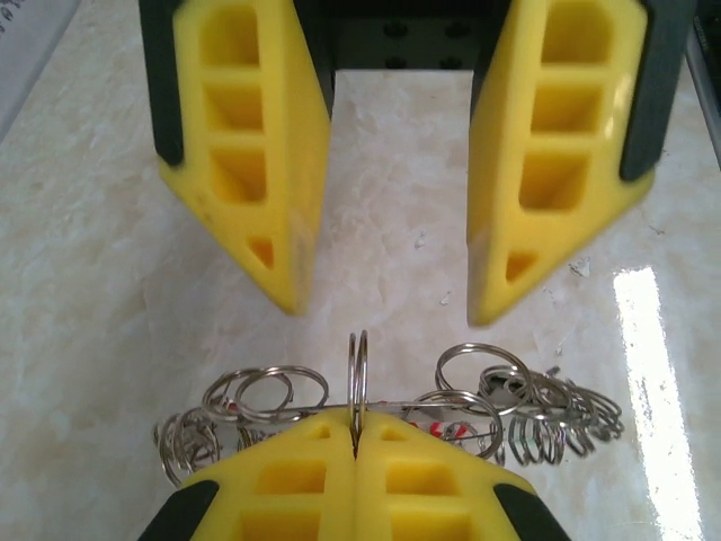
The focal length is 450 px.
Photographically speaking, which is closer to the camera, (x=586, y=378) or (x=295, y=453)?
(x=295, y=453)

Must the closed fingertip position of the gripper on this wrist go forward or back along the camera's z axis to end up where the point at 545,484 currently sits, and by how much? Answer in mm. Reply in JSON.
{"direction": "forward", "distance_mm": 162}

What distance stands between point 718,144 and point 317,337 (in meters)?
0.332

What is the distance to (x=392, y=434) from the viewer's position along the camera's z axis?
8.1 cm

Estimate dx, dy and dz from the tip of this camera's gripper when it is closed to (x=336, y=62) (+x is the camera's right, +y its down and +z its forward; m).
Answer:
(-0.006, -0.096, 0.035)

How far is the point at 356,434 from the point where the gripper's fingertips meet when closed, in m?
0.014

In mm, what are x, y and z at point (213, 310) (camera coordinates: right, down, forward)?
(-111, 29, 353)

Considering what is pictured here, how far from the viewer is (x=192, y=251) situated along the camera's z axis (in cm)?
38.3

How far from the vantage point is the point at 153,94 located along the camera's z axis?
7.9cm

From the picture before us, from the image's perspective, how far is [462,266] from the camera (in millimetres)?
326

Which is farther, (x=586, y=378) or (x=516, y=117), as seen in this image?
(x=586, y=378)

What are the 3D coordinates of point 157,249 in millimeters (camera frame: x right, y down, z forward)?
(-174, -22, 392)

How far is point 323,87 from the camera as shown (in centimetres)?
11.7

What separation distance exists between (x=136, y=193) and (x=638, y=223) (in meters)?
0.431

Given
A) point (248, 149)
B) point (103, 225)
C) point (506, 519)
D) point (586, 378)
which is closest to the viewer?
point (506, 519)

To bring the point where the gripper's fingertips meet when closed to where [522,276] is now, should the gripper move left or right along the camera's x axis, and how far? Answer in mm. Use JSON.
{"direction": "right", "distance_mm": 30}

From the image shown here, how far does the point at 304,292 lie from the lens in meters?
0.097

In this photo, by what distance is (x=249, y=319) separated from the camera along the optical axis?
1.124ft

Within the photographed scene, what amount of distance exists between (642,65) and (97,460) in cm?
37.9

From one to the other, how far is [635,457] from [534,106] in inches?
10.16

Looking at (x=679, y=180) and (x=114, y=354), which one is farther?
(x=114, y=354)

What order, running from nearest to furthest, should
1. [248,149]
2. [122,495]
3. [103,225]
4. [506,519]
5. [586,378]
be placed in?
[506,519] → [248,149] → [586,378] → [122,495] → [103,225]

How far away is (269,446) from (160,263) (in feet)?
1.144

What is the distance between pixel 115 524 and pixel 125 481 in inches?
1.03

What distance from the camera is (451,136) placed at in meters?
0.380

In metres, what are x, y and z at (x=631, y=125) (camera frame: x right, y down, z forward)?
(0.045, -0.024, 0.071)

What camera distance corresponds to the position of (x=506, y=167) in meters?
0.075
